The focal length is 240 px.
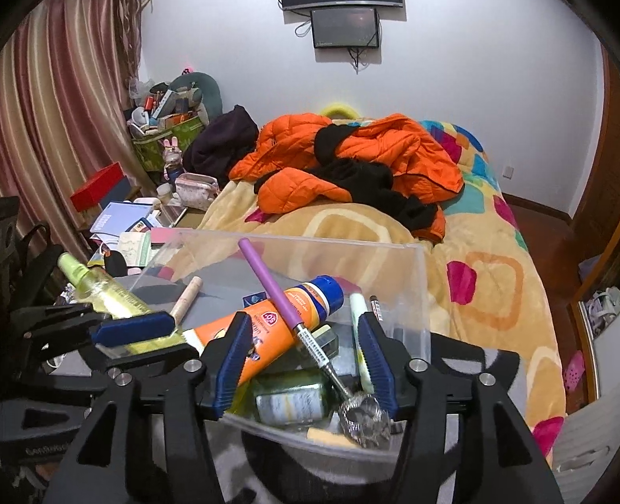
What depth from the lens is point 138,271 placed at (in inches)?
24.07

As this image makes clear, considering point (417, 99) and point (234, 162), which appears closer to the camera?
point (234, 162)

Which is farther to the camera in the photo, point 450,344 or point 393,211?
point 393,211

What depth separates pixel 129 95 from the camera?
125.5 centimetres

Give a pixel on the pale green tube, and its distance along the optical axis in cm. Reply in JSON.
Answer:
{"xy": [357, 307], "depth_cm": 21.7}

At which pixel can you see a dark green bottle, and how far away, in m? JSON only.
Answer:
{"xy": [291, 399], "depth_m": 0.139}

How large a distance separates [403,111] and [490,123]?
2.106 feet

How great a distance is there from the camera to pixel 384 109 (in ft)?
4.46

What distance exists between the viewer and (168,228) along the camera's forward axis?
71.5 centimetres

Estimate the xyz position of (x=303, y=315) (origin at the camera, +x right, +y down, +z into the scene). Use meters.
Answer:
(-0.005, 0.050, 0.190)

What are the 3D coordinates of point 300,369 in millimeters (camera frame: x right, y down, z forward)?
(-6, 85, 163)

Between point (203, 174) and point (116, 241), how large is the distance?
0.42m

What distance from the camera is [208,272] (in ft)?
0.91

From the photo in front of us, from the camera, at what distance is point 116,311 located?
14.5 centimetres

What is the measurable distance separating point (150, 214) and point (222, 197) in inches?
11.81

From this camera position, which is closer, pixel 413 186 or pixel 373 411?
pixel 373 411

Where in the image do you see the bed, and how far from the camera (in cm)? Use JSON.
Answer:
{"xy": [486, 272], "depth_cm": 41.3}

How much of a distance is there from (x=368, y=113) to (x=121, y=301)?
1669 mm

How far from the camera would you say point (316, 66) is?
1.25m

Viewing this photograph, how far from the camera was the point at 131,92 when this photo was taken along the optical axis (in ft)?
4.10
